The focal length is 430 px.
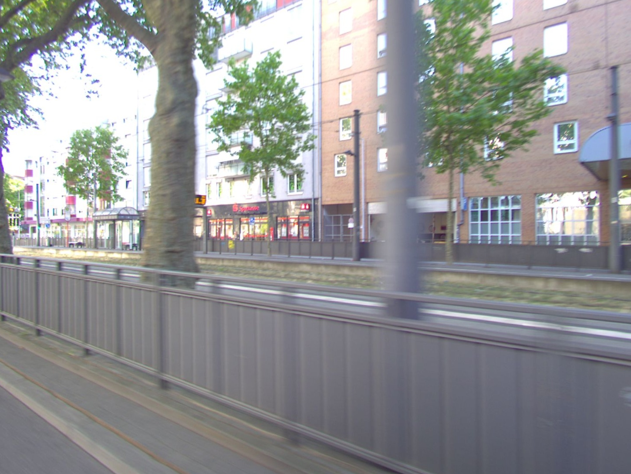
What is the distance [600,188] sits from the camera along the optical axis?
79.0ft

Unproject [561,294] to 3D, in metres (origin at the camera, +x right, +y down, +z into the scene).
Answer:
(6.05, 1.37, 10.99)

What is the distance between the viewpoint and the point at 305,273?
1708 centimetres

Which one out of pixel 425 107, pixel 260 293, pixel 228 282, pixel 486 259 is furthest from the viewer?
pixel 486 259

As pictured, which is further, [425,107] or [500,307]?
[500,307]

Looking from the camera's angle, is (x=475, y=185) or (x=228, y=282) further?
(x=475, y=185)

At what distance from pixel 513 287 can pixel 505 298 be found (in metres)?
2.40

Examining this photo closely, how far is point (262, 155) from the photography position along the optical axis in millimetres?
20881

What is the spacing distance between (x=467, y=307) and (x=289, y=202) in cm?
2961

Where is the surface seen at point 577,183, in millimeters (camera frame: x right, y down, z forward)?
(14550, -2918, 24736)

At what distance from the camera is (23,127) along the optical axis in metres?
30.5

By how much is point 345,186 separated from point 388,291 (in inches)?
908

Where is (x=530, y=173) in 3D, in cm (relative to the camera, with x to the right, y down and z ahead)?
(1270, -367, 2615)

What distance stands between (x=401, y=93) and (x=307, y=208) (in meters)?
34.1

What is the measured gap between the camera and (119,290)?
366 inches

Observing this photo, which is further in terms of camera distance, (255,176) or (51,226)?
(51,226)

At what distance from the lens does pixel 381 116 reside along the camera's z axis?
2364mm

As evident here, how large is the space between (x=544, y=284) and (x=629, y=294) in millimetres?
1862

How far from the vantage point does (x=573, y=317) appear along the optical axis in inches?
311

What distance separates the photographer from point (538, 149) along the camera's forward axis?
2591 cm

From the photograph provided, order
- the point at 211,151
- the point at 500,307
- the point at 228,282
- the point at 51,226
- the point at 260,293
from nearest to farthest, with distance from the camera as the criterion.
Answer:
1. the point at 260,293
2. the point at 500,307
3. the point at 228,282
4. the point at 211,151
5. the point at 51,226

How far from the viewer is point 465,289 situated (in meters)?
12.2

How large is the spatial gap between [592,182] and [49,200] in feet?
244
